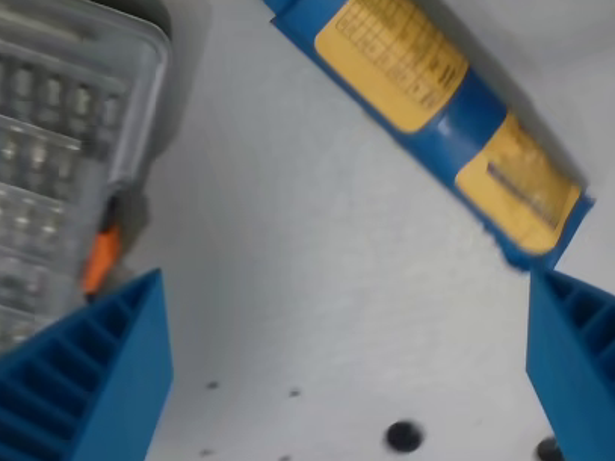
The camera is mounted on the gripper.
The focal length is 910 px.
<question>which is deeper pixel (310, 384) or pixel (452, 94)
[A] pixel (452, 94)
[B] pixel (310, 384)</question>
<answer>[B] pixel (310, 384)</answer>
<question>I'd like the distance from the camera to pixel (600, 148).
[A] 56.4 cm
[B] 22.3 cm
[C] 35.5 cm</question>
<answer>[C] 35.5 cm</answer>
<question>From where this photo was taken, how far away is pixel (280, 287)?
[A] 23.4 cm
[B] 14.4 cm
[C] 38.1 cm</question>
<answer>[C] 38.1 cm</answer>
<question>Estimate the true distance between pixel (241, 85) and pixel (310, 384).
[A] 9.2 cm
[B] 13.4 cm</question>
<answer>[B] 13.4 cm</answer>
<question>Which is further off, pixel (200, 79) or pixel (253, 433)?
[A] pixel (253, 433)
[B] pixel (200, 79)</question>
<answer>[A] pixel (253, 433)</answer>
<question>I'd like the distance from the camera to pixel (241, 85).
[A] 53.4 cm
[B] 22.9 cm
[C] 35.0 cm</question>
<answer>[C] 35.0 cm</answer>
